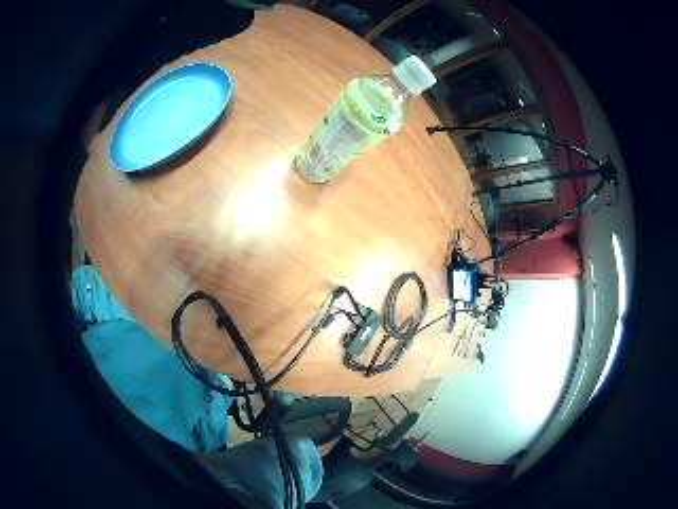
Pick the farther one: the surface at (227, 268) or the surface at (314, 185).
the surface at (314, 185)
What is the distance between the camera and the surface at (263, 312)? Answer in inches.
7.7 inches
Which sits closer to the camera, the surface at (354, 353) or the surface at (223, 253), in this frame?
the surface at (223, 253)
